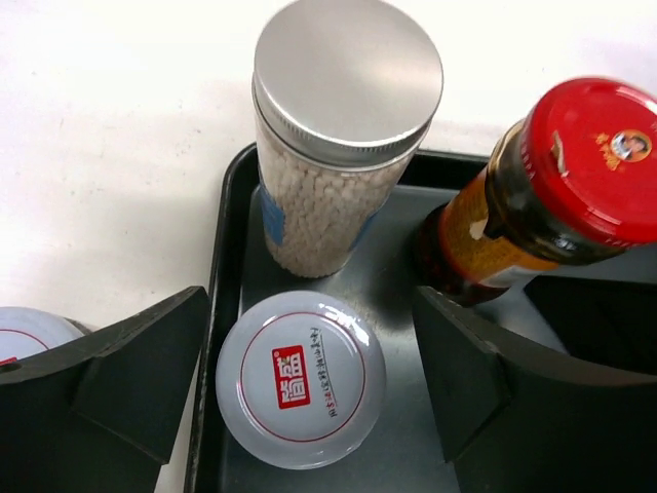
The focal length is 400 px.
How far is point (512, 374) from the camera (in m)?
0.073
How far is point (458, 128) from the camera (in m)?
0.300
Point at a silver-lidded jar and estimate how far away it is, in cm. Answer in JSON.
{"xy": [347, 71], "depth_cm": 11.8}
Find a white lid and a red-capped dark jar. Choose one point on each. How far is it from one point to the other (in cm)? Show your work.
White lid: at (302, 367), depth: about 14.3 cm
Red-capped dark jar: at (565, 194), depth: about 13.3 cm
Difference across the image: about 10.7 cm
Depth difference = 14.3 - 13.3 = 1.0 cm
Straight-line distance = sqrt(difference across the image^2 + depth difference^2) = sqrt(10.7^2 + 1.0^2) = 10.7 cm
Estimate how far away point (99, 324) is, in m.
0.229
